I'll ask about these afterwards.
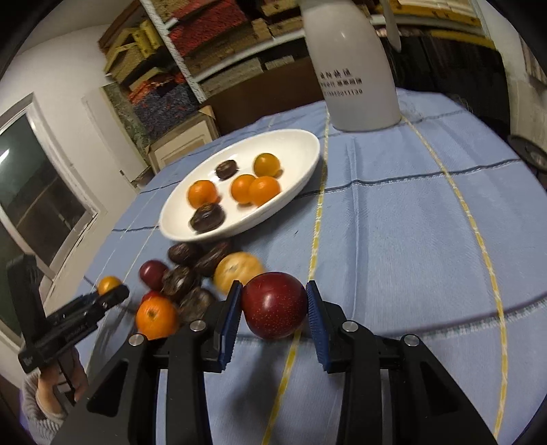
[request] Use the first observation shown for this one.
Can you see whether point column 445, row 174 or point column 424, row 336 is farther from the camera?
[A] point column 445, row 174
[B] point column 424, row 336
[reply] A
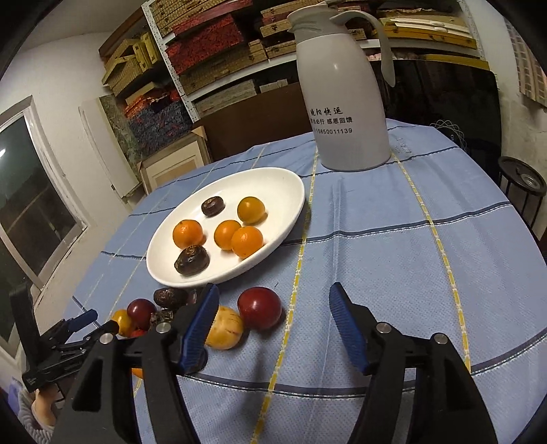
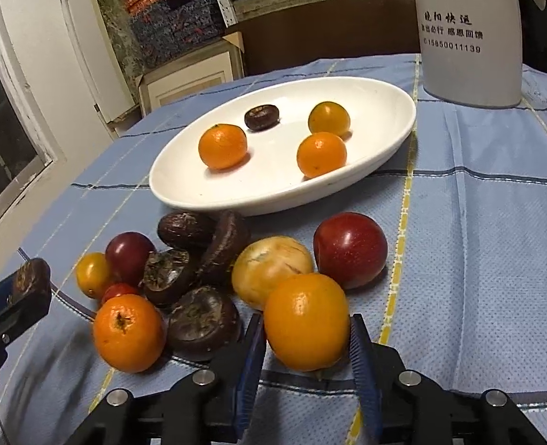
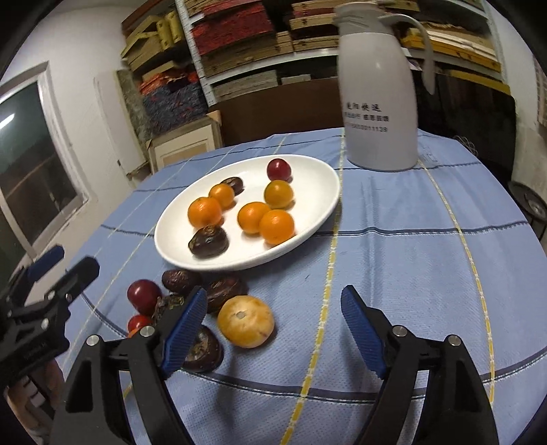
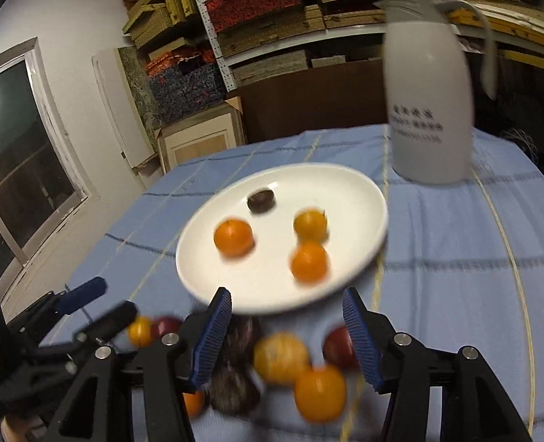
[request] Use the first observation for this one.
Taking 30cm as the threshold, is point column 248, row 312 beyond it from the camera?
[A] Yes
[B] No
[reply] B
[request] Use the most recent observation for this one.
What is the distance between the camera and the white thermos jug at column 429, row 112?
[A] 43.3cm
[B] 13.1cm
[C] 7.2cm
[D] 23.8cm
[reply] D
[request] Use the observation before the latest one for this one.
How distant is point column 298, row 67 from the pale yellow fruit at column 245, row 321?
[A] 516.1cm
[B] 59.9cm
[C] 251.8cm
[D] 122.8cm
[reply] D
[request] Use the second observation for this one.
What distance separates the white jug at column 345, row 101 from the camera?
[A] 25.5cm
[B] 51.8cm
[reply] A
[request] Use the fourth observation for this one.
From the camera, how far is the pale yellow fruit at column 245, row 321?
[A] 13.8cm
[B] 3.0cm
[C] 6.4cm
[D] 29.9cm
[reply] A
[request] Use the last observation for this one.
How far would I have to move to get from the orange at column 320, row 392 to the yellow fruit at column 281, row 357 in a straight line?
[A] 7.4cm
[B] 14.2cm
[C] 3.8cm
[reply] C
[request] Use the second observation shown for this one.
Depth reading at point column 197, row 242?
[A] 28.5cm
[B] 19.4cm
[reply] A
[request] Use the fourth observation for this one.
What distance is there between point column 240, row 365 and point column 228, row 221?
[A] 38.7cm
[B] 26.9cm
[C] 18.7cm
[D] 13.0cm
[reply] C
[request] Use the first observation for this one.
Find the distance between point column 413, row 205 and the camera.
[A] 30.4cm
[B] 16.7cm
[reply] B
